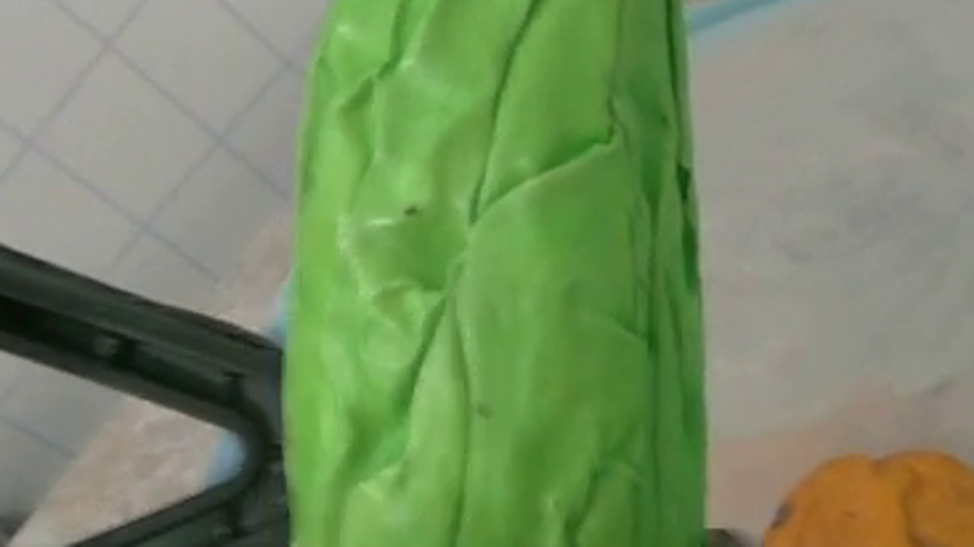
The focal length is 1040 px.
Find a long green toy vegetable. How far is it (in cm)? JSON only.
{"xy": [508, 240], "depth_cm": 8.1}
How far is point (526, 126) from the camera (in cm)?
8.1
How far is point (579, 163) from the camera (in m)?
0.08
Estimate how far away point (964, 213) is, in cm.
39.6
